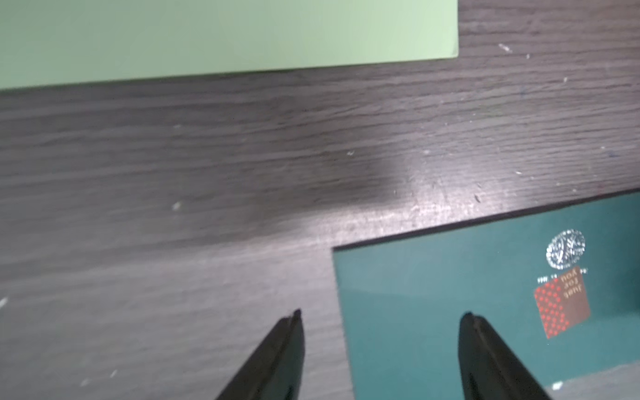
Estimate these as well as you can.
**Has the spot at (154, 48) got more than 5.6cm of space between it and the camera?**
Yes

